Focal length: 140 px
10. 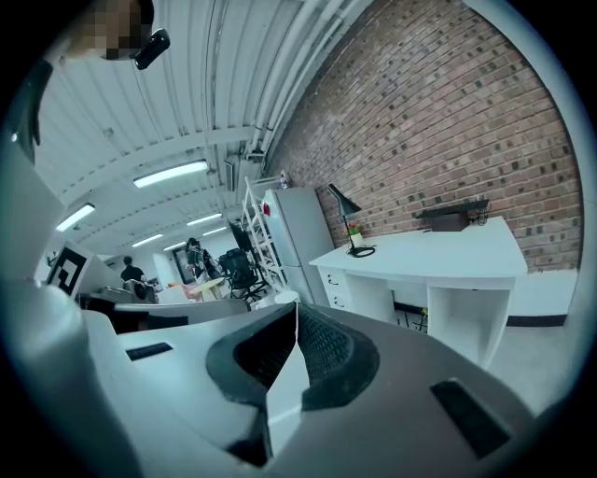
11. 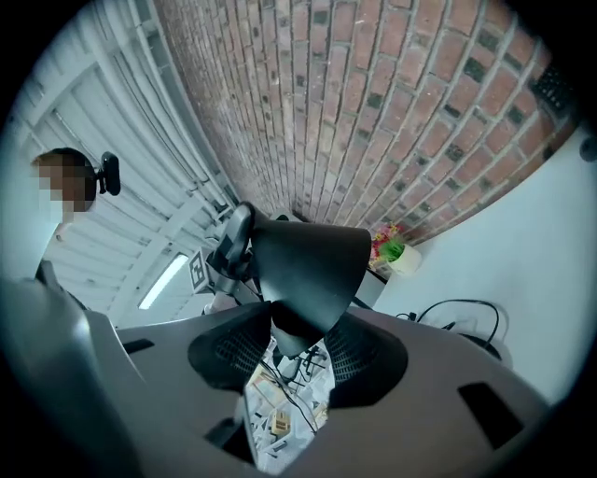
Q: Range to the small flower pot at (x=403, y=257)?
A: 40.8 cm.
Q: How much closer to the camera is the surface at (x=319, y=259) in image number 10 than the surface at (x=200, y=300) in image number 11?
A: 193.2 cm.
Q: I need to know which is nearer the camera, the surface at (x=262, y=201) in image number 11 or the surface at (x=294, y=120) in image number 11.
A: The surface at (x=294, y=120) in image number 11.
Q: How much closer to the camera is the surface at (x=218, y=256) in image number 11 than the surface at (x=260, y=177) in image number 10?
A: 267.9 cm.
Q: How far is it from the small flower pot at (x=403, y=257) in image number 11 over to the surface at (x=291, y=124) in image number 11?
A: 62.3 cm.
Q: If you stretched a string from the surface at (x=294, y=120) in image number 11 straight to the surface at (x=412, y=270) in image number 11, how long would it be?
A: 67.1 cm.
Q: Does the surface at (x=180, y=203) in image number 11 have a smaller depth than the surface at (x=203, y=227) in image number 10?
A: Yep.
